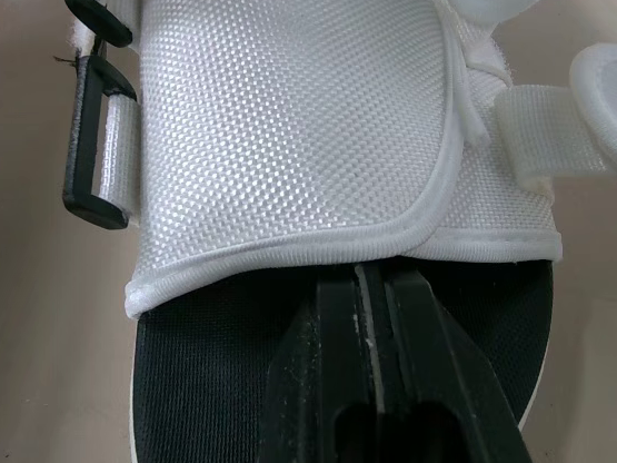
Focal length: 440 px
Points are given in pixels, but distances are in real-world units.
* **the spot at (82, 305) to the spot at (70, 161) straight line:** 0.053 m
* **the spot at (57, 357) to the spot at (465, 131) straight line:** 0.117 m
* **the spot at (310, 96) to the spot at (332, 180) straight line:** 0.020 m
* **distance from camera to the spot at (525, 1):** 0.093 m
* **the spot at (82, 305) depth:** 0.122 m
